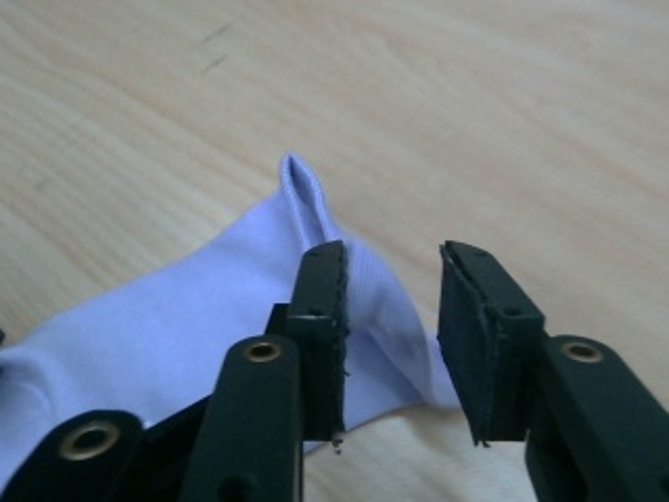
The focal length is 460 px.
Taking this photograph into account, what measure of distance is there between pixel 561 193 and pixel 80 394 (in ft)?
0.562

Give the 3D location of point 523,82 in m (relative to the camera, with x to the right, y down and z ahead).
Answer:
(0.085, -0.076, 0.200)

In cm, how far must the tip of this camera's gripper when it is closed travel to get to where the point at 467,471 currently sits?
5.7

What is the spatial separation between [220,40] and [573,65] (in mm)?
175

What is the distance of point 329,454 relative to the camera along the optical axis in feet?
0.421

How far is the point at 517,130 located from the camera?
7.31 inches

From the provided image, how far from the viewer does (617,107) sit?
18.7 centimetres

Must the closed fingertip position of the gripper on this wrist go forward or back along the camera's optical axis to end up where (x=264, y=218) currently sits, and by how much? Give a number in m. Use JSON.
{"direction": "forward", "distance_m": 0.043}

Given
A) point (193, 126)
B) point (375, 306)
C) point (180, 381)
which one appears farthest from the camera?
point (193, 126)

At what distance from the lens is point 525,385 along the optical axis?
2.84 inches

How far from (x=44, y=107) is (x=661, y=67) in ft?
0.948

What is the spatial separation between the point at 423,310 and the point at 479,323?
7.1 cm

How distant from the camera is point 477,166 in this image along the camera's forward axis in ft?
0.582

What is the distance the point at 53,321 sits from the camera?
6.14 inches

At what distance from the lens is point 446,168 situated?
17.9cm

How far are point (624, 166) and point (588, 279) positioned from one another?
0.055m

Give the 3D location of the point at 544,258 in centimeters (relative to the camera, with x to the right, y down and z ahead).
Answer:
(7.3, 0.3, 15.3)

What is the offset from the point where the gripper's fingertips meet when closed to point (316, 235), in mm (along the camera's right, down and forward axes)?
(-18, -13, 10)

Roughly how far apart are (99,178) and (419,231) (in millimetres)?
135

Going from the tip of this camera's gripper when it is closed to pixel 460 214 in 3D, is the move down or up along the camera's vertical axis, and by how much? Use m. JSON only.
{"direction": "up", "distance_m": 0.022}

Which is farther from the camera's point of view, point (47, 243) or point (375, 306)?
point (47, 243)

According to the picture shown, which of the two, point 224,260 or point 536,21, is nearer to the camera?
point 224,260

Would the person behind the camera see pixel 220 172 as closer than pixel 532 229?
No

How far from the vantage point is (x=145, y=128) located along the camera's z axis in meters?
0.208

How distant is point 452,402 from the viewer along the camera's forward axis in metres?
0.127

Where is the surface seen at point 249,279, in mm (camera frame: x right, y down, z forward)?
(-26, 9, 144)

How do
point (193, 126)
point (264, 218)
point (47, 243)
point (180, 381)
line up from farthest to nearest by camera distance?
1. point (193, 126)
2. point (47, 243)
3. point (264, 218)
4. point (180, 381)
